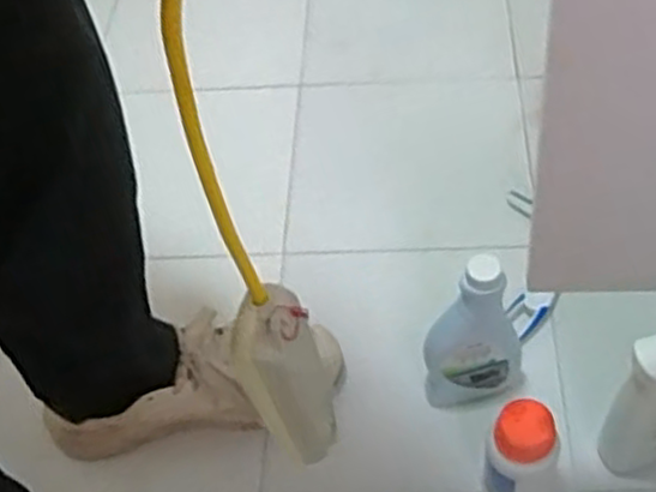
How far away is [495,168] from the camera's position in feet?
3.480

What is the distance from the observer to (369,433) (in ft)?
2.816

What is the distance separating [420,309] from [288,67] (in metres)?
0.475

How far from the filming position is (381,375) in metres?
0.897

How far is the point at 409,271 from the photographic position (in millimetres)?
982

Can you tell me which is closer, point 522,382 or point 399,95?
point 522,382

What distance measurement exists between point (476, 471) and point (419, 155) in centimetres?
46.3

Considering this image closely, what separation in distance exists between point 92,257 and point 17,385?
1.118 feet

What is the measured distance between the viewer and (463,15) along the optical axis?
4.262 feet

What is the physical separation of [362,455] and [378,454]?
0.016 m

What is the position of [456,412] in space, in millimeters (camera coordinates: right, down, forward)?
(136, 174, 857)

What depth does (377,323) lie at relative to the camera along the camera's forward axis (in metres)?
0.937

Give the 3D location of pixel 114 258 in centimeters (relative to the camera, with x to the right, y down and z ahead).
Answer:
(-17.2, 1.1, 70.2)

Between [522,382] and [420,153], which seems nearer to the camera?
[522,382]

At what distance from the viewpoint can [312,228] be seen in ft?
3.465

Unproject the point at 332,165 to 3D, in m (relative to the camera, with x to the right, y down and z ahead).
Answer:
(0.010, -0.108, 1.133)

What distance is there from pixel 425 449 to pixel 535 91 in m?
0.566

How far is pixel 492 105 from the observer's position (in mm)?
1166

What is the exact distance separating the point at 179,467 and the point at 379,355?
0.784 feet

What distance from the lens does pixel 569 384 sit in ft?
2.835
